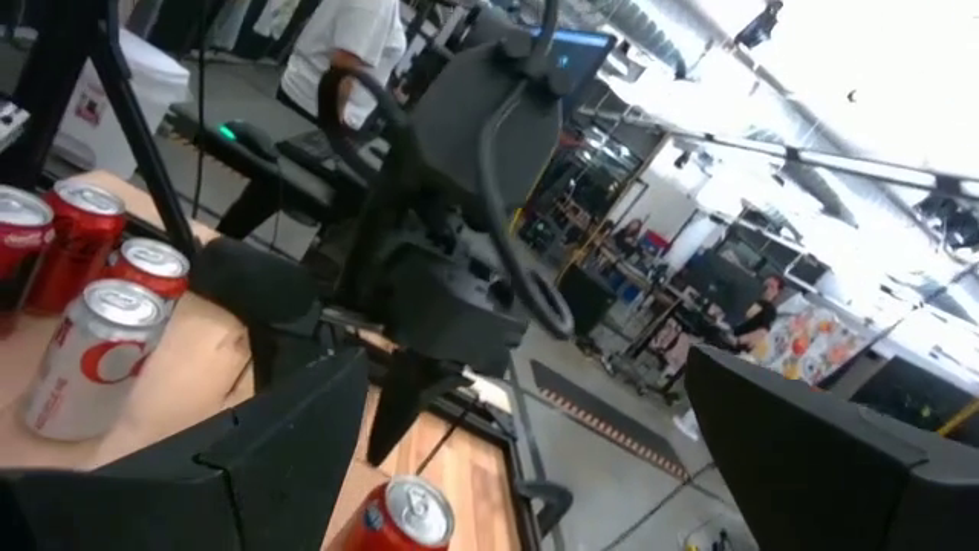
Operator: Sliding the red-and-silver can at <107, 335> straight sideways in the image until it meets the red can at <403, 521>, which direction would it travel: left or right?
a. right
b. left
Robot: a.
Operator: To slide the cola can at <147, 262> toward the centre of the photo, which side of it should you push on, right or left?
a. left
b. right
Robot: a.
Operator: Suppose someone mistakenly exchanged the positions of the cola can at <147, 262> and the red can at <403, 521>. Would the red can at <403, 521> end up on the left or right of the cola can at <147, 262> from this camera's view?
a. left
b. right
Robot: a.
